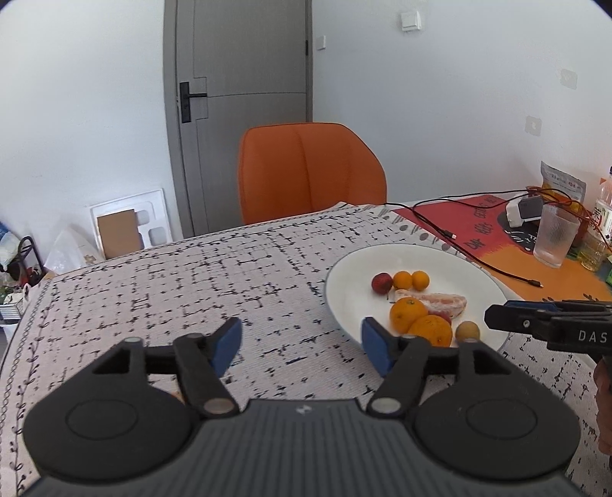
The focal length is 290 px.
Operator: Depth reading at point (479, 332)?
Robot: approx. 0.23 m
Operator: For point (208, 78) and point (386, 301), which is farther from the camera?
Robot: point (208, 78)
Operator: I'd like the distance from the camera to point (302, 171).
Robot: approx. 0.80 m
Operator: From where this photo was taken, how far away is point (346, 361)?
Robot: approx. 0.24 m
Operator: What depth does the camera see point (150, 49) at?
Robot: approx. 1.05 m
Operator: I'm checking: point (231, 78) further than 2 m from the camera?
Robot: no
Operator: What is the direct line distance between point (302, 171) and point (386, 301)?
Robot: approx. 0.58 m
Operator: Roughly how far is point (150, 49) from point (231, 78) in the actual scene?
Robot: approx. 0.51 m
